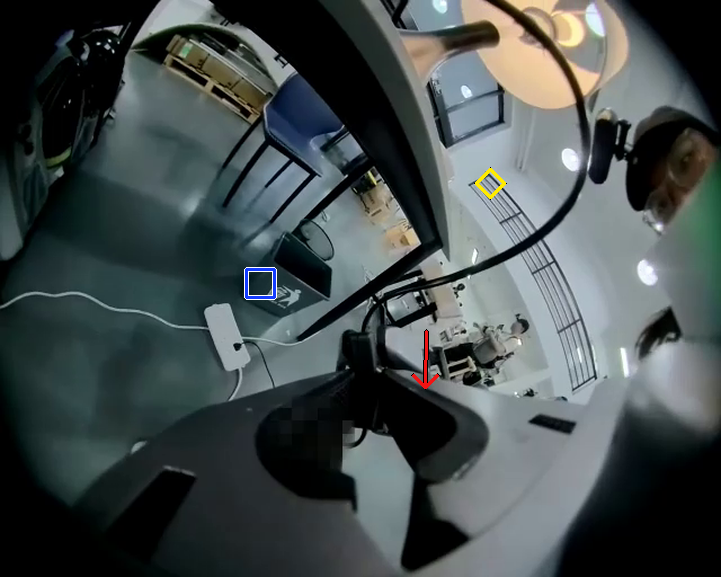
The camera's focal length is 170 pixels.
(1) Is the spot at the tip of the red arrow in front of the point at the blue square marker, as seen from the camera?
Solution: Yes.
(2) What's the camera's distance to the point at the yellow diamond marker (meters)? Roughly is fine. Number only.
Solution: 3.8
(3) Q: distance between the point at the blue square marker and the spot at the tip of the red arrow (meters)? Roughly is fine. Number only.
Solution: 0.6
